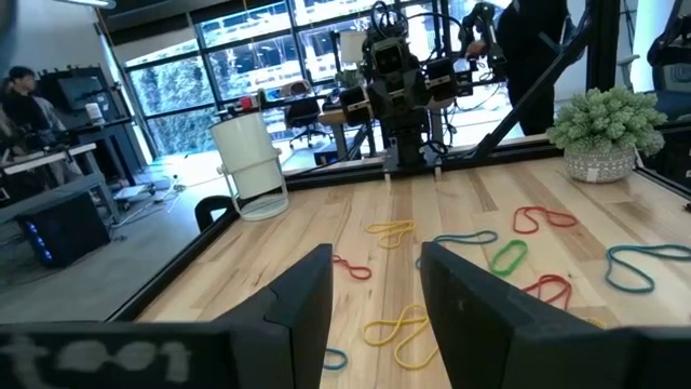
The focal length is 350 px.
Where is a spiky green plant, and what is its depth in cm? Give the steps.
Pixel: (608, 120)
Edge pixels: (605, 152), (607, 91)
Size in the image = √((607 − 605)² + (152 − 91)²) = 61 px
True size ≈ 9.4 cm
Depth = focal length × true size ÷ size in the image = 350 × 9.4 ÷ 61 = 53.9 cm
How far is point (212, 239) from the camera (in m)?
0.641
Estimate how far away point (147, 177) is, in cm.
426.2
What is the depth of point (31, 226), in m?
2.670
